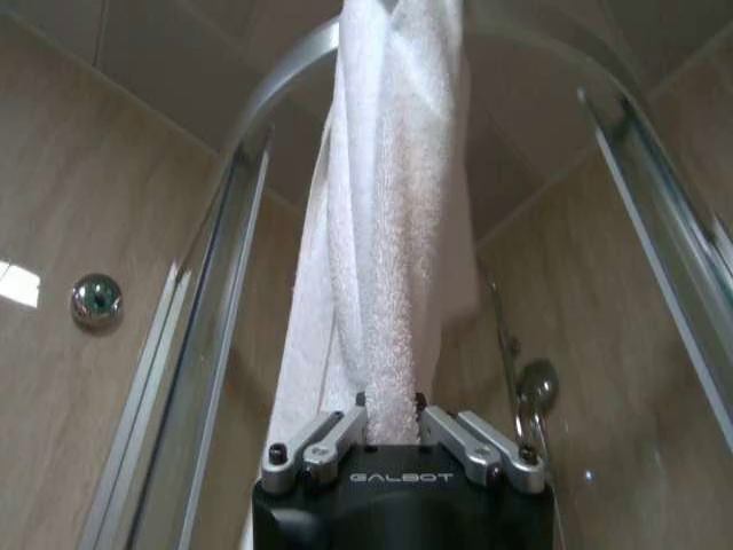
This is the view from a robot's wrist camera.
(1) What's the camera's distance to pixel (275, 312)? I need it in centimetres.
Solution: 105.2 centimeters
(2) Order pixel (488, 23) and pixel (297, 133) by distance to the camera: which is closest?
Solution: pixel (488, 23)
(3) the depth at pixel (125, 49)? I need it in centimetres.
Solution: 92.1 centimeters
